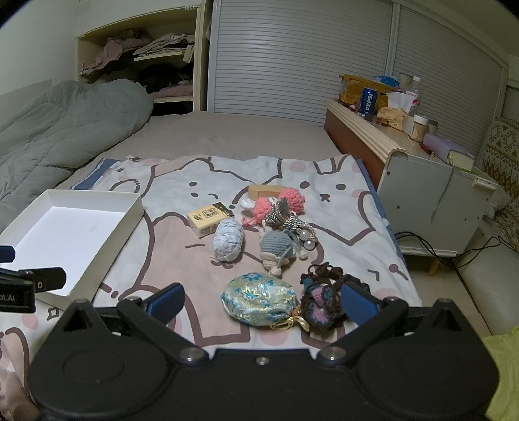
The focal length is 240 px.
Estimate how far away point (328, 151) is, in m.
0.785
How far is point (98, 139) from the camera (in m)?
0.712
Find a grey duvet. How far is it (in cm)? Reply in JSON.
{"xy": [74, 120], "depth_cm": 69.4}
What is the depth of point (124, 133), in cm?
84.8
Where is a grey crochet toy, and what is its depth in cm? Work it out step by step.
Location: (278, 246)
Edge pixels: (265, 233), (287, 263)
Span in the image = √((287 - 265)² + (263 - 233)²) = 37 px
Actual span ≈ 5.6 cm
Depth = focal length · actual span / span in the image = 240 · 5.6 / 37 = 36.3 cm
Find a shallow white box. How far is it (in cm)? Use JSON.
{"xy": [78, 231], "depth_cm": 39.2}
